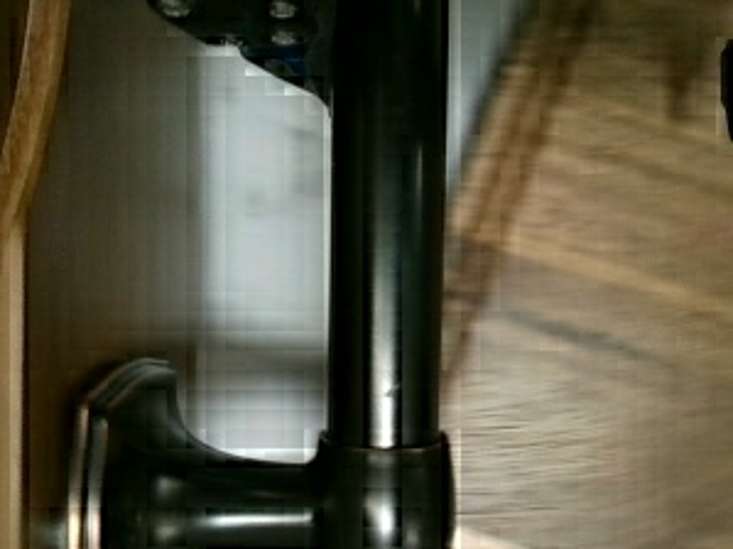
Q1. Estimate the distance from the camera to the spot at pixel (462, 417). Tell me briefly.
A1. I'd estimate 201 millimeters.

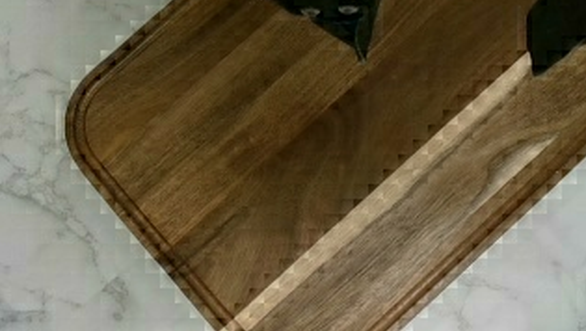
Q2. Estimate the distance from the camera to the spot at pixel (449, 75). Tell me briefly.
A2. I'd estimate 447 millimeters.

